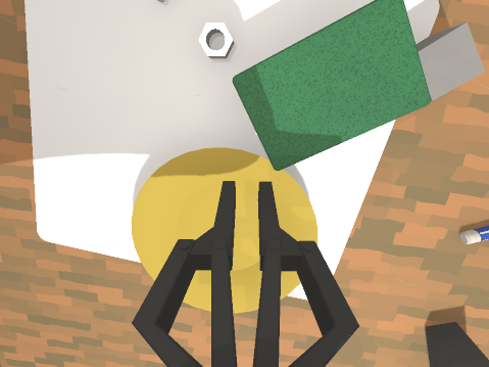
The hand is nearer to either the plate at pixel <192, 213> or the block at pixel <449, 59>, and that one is the plate.
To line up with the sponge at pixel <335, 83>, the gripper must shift right.
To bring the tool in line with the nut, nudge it left.
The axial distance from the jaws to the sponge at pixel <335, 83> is 4 cm.
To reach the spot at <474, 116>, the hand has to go right.
